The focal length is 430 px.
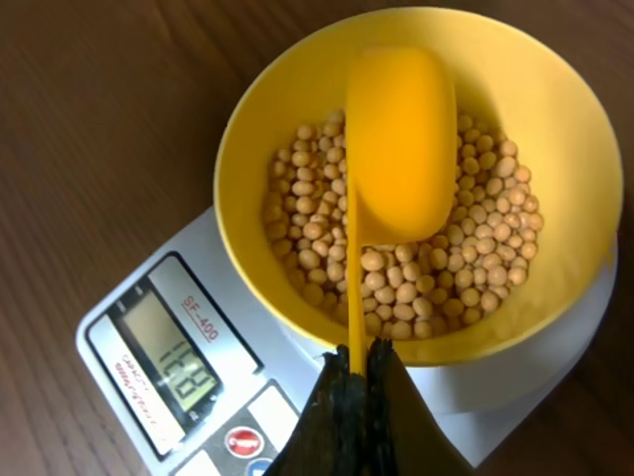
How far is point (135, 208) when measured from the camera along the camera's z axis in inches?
9.15

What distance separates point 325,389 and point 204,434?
0.112 m

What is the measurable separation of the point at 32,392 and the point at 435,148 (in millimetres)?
210

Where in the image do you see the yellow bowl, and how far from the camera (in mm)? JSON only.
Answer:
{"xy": [552, 283], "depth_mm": 131}

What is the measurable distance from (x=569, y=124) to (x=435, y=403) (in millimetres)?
107

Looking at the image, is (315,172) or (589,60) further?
(589,60)

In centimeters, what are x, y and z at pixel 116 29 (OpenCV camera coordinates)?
(-12.5, -13.1, 27.8)

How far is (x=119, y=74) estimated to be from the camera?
0.265 m

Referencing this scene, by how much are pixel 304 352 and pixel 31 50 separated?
266 mm

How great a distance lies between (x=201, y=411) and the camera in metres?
0.175

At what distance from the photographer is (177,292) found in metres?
0.190

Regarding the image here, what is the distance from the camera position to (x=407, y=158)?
0.402 ft

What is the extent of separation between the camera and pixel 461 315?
147 mm

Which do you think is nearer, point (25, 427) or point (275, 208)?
point (275, 208)

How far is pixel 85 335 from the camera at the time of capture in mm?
196

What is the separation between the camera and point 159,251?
0.198 m

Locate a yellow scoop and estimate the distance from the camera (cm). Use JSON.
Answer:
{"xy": [400, 138], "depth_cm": 12.3}

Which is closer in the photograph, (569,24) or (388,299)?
(388,299)

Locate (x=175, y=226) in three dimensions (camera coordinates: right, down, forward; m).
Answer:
(-0.072, -0.006, 0.225)
